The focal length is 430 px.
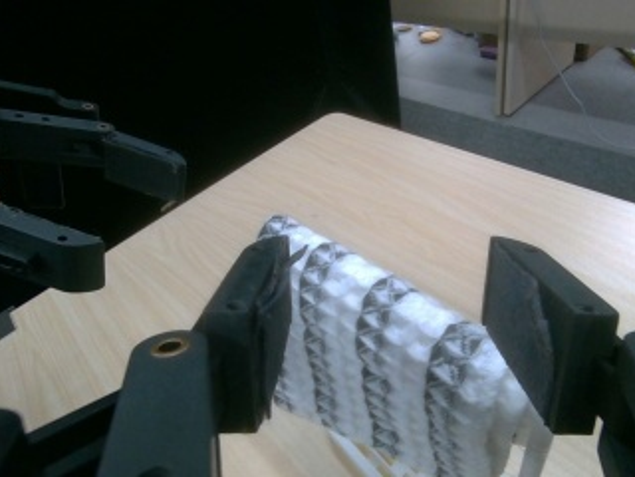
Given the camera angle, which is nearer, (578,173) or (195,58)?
(195,58)

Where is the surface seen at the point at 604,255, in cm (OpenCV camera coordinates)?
(26.9, 1.6, 38.4)

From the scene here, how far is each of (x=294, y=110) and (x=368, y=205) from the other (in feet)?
3.486

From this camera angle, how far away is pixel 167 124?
1.178 m

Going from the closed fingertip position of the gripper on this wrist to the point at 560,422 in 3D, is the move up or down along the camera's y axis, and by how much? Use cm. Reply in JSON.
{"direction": "down", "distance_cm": 2.5}

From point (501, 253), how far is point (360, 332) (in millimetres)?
92

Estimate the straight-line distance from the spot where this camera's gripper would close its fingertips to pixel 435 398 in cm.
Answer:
6.8

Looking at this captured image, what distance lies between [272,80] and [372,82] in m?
0.341

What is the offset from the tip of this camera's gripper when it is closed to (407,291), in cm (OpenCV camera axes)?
(1.8, 1.4, 5.4)

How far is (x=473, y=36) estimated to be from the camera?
7.451 ft

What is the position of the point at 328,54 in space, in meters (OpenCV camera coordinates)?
(0.040, -0.633, 1.484)

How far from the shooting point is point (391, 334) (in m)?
0.159

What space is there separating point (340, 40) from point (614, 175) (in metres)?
0.998

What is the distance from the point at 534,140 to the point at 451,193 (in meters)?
1.254

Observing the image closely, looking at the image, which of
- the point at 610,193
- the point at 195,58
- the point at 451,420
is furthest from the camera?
the point at 610,193

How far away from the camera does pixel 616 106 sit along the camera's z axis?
1.550m

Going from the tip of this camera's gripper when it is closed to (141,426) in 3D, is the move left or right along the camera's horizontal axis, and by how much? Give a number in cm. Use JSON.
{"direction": "left", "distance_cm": 3.8}

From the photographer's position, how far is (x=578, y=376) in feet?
0.225

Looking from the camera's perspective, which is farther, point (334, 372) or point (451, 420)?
point (334, 372)

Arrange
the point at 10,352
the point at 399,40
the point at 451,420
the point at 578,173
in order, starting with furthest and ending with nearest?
1. the point at 399,40
2. the point at 578,173
3. the point at 10,352
4. the point at 451,420

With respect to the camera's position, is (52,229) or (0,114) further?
(0,114)

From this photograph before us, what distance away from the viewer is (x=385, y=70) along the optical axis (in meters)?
1.399

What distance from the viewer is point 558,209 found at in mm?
439

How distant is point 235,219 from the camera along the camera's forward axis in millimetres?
559

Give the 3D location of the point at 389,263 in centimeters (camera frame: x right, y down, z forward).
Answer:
(7.5, 2.6, 44.2)

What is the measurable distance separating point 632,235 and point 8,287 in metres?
1.186

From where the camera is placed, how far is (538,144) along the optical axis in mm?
1510
